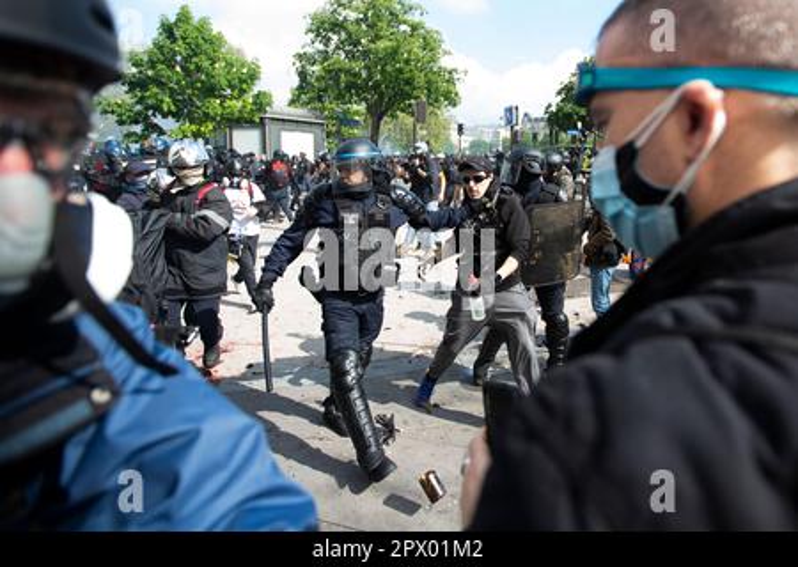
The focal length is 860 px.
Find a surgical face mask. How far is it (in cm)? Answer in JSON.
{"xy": [639, 195], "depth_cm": 99.0}
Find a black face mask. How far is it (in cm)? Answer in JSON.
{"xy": [644, 186], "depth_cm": 97.9}
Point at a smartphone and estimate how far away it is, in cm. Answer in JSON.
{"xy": [497, 406], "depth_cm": 107.4}
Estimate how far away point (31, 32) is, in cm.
79.2
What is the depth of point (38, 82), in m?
0.813
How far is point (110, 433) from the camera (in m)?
0.851
